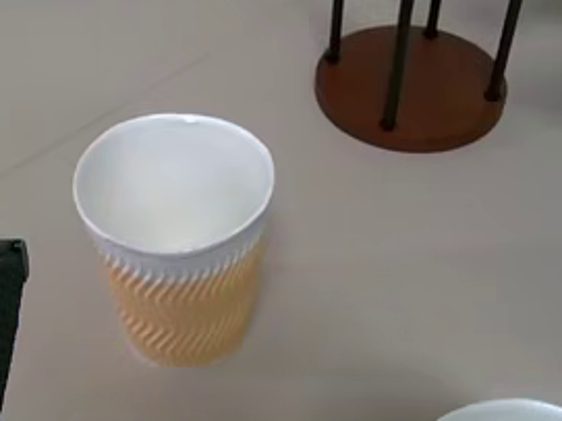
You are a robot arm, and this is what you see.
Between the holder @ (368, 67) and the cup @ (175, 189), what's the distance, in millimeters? About 187 millimeters, straight-line.
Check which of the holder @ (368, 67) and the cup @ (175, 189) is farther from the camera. The holder is farther.
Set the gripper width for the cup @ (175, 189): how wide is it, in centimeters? I'd say 5.7 centimeters.
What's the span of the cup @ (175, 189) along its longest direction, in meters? 0.096 meters or so.
